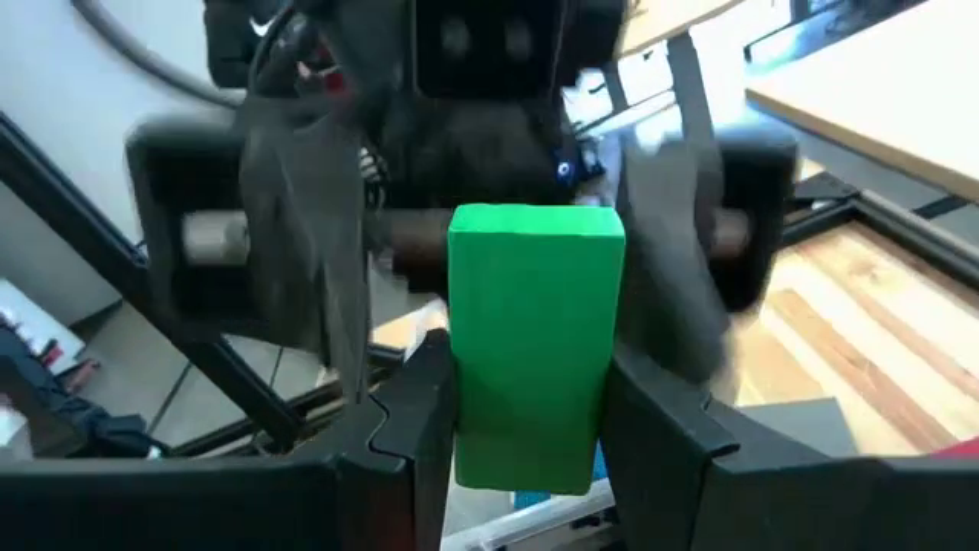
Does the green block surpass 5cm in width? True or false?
false

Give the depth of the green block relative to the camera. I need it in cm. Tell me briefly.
From where the picture was taken, the green block is about 8.2cm away.

